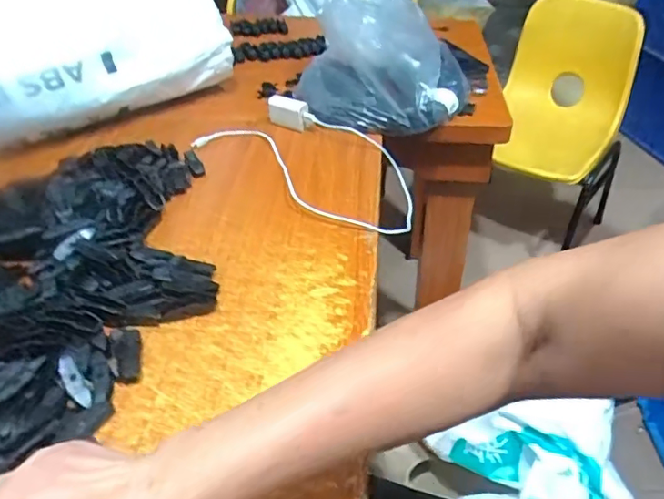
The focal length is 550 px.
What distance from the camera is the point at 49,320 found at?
19.87 inches

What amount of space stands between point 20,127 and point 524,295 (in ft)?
2.25

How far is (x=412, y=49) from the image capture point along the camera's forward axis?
32.50 inches

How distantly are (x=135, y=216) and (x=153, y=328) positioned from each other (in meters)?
0.17

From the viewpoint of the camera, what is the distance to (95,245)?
580 millimetres

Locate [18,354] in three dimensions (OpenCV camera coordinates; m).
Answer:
(-0.259, 0.087, 0.484)

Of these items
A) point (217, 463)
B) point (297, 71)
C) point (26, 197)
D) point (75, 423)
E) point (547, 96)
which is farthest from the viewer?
point (547, 96)

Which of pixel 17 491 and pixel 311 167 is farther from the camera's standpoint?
pixel 311 167

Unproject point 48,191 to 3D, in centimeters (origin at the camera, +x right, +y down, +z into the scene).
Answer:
(-31.4, -6.5, 64.0)

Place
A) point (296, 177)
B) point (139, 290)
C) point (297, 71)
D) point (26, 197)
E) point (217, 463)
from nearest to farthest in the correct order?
point (217, 463)
point (139, 290)
point (26, 197)
point (296, 177)
point (297, 71)

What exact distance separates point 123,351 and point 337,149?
1.279 feet

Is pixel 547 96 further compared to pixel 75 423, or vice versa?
pixel 547 96

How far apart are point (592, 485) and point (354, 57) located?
76.1 cm

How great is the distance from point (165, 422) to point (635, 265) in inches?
14.24

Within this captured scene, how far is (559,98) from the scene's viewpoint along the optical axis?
151.0 centimetres

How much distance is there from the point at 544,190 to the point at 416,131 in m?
1.06

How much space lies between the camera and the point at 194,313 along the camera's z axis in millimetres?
535

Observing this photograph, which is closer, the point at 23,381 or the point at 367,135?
the point at 23,381

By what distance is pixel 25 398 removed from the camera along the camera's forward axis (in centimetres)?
45.6

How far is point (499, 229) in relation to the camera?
155.3 centimetres

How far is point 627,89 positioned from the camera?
1.48 meters

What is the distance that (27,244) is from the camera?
595 millimetres

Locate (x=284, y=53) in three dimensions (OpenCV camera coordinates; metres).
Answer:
(-0.088, -0.365, 1.027)
